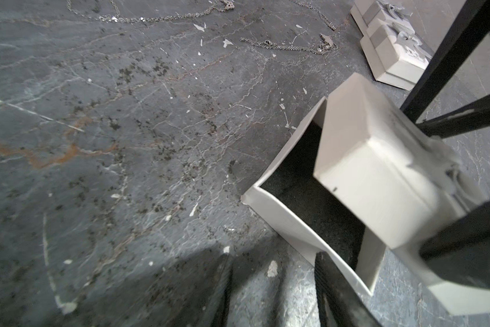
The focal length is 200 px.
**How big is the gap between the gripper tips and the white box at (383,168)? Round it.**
7cm

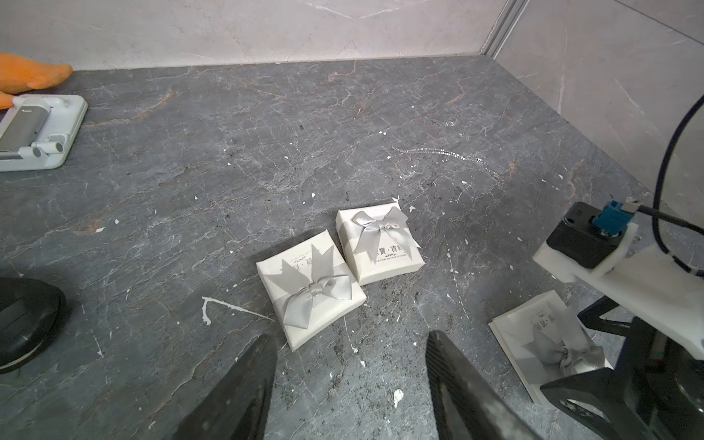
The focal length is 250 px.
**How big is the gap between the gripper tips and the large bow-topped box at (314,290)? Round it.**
12cm

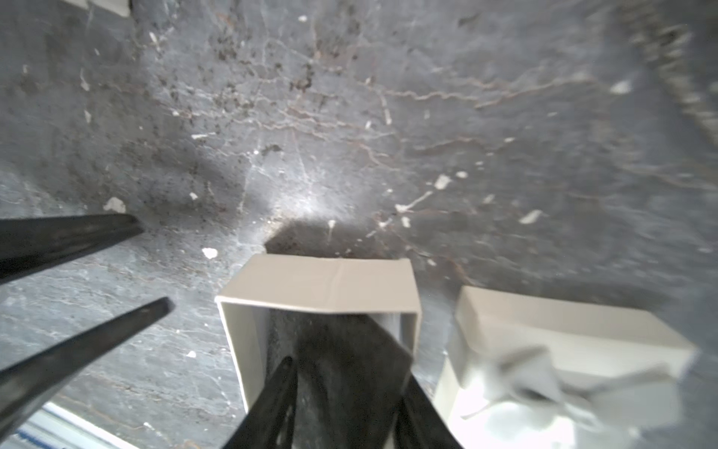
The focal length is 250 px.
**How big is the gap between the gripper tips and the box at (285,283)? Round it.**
4cm

